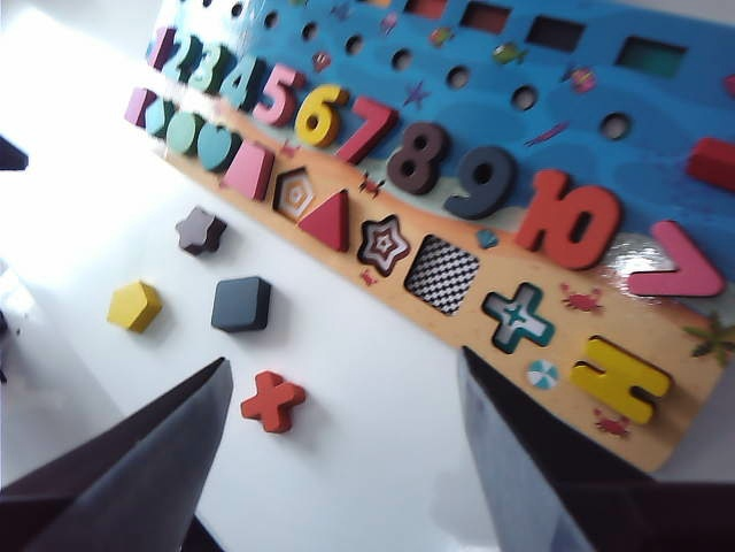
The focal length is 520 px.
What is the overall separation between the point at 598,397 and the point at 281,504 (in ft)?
0.58

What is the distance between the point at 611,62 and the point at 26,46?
1.896 feet

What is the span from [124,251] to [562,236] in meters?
0.32

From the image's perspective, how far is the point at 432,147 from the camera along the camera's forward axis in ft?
0.86

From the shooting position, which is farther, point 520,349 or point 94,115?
point 94,115

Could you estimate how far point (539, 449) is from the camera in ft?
0.25

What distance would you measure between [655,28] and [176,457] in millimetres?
241

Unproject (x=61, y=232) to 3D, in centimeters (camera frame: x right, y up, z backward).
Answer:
(-26.2, 3.5, -44.0)

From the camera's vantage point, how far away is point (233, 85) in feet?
1.14

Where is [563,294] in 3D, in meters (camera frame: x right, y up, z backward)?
(0.085, -0.009, -0.236)

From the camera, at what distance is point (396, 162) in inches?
10.81

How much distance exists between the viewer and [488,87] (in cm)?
26.0

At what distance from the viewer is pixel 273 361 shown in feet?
1.03

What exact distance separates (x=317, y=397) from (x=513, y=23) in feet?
0.72

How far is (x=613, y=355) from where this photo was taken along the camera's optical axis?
21.9 cm

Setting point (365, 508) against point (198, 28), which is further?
point (198, 28)

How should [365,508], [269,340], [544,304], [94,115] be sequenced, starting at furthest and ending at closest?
1. [94,115]
2. [269,340]
3. [365,508]
4. [544,304]

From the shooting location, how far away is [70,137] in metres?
0.47

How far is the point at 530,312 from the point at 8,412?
0.41 m

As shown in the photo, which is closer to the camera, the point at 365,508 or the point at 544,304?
the point at 544,304

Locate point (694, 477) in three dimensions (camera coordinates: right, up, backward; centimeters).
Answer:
(12.7, -8.0, -20.7)

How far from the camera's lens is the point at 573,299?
0.763 feet

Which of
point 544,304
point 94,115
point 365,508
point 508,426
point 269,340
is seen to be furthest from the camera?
point 94,115
